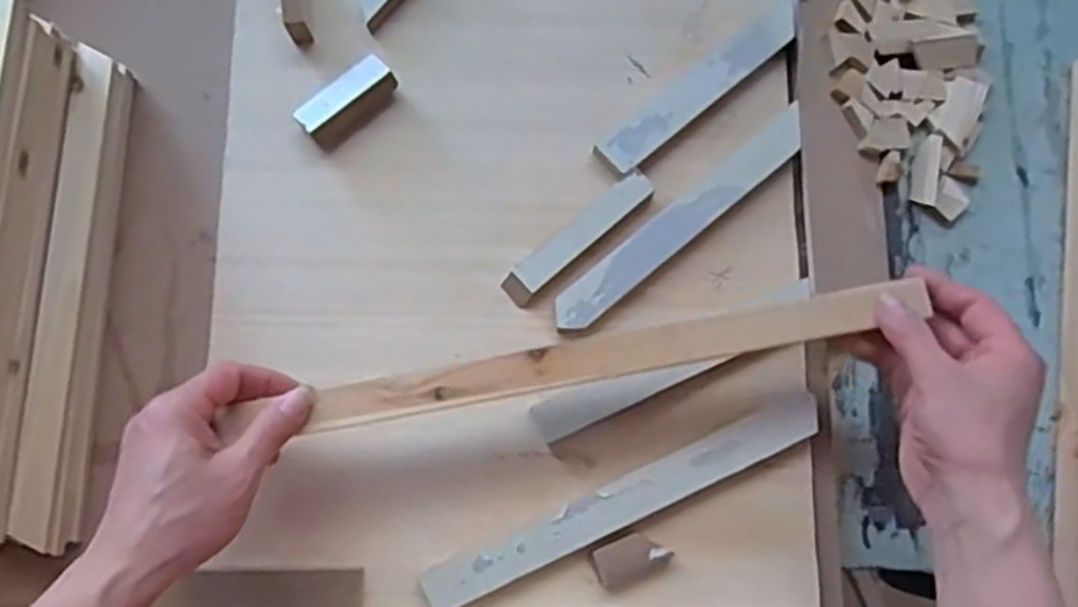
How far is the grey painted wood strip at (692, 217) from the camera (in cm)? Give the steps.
Edges: (556, 325), (799, 123)
Real size ≈ 22.9 cm
Size in pixels = √((799 - 556)² + (325 - 123)²) = 316 px
Focal length ≈ 810 px
Distance from the camera = focal length × real size / size in pixels = 810 × 22.9 / 316 = 58.7 cm
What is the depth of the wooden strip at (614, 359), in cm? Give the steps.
Edges: (213, 428), (928, 295)
Real size ≈ 45.4 cm
Size in pixels = √((928 - 213)² + (428 - 295)²) = 727 px
Distance from the camera = focal length × real size / size in pixels = 810 × 45.4 / 727 = 50.6 cm
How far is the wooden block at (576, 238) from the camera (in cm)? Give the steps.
Edges: (508, 296), (644, 177)
Real size ≈ 13.1 cm
Size in pixels = √((644 - 508)² + (296 - 177)²) = 181 px
Distance from the camera = focal length × real size / size in pixels = 810 × 13.1 / 181 = 58.6 cm
